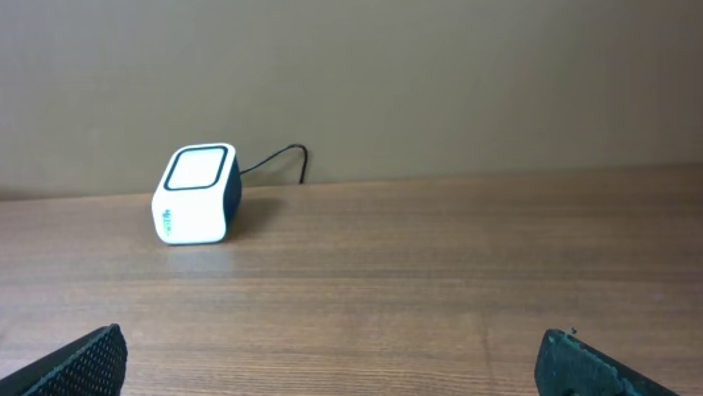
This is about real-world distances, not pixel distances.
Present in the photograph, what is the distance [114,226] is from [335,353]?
0.395 meters

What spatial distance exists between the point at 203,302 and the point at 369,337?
16.7cm

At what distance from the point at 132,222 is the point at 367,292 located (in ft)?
1.196

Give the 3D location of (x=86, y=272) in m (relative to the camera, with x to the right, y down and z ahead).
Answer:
(-0.302, 0.085, 0.472)

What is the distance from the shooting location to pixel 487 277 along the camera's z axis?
0.406m

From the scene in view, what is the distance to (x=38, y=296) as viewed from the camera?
439mm

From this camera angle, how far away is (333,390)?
30.8cm

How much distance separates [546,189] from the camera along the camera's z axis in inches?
21.78

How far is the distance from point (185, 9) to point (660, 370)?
0.610 metres

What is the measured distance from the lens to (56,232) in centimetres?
56.8

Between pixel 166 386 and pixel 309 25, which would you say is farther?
pixel 309 25

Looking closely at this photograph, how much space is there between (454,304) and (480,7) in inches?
14.08

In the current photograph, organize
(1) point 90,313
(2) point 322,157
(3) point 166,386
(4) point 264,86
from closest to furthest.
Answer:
1. (3) point 166,386
2. (1) point 90,313
3. (4) point 264,86
4. (2) point 322,157

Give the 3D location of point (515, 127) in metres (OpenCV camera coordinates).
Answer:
(0.219, -0.095, 0.584)

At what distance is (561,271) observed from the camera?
0.405 meters

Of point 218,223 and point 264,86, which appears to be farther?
point 264,86

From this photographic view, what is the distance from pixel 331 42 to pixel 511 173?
0.992 feet

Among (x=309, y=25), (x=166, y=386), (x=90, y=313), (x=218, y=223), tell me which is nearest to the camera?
(x=166, y=386)

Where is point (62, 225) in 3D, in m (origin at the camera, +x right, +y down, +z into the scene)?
(-0.412, 0.039, 0.587)

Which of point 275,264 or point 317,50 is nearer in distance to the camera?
point 275,264

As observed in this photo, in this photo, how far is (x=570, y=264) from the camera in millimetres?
412

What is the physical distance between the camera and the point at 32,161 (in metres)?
0.666

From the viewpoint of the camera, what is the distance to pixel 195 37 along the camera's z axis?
55.8 cm
